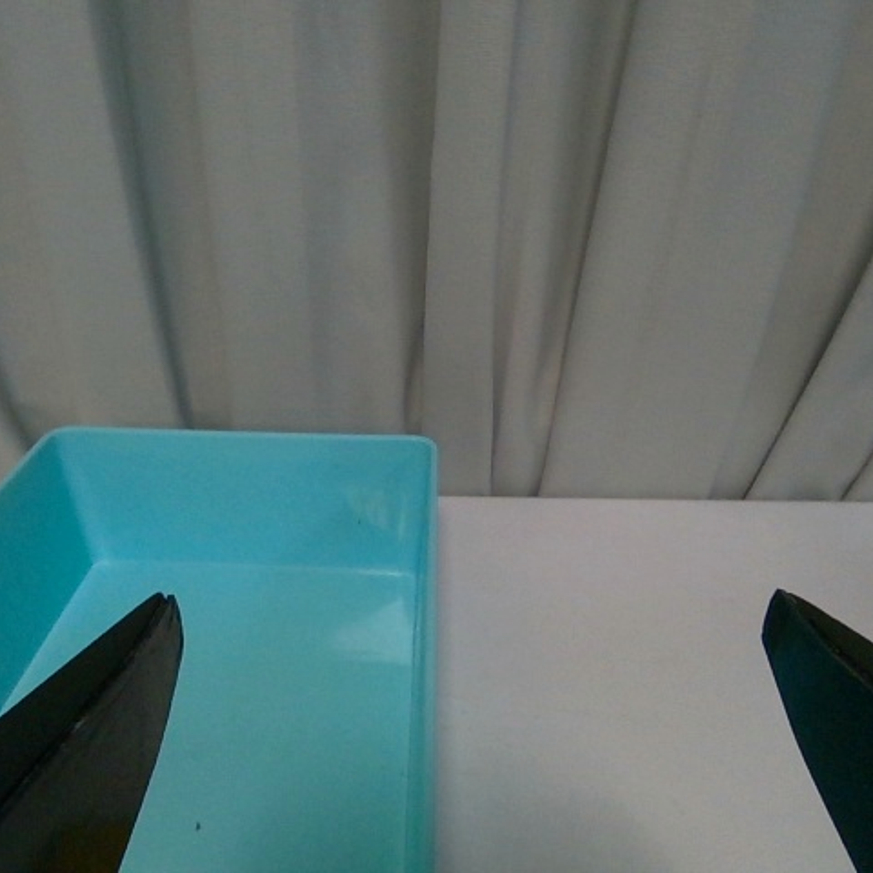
Query: How far from the tips of my gripper is the turquoise bin at (290,541)? No need to be exact. Write numbers in words.
Result: thirty-eight centimetres
